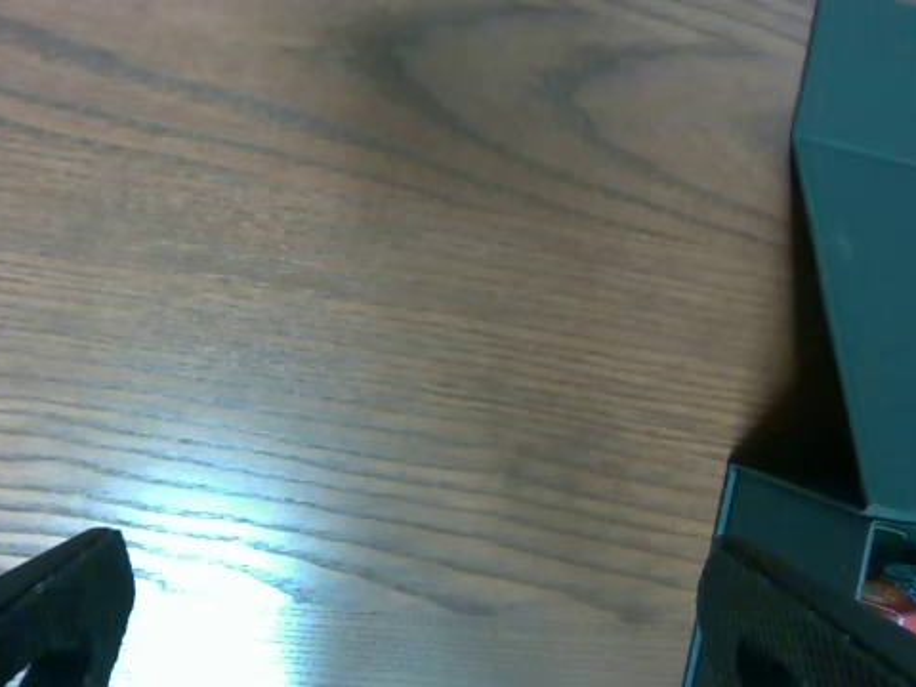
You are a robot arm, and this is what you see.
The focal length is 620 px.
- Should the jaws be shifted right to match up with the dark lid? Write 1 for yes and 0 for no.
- 1
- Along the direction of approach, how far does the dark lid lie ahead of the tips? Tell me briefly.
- Roughly 256 millimetres ahead of the tips.
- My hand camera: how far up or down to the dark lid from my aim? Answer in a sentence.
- The dark lid is 32 millimetres up.
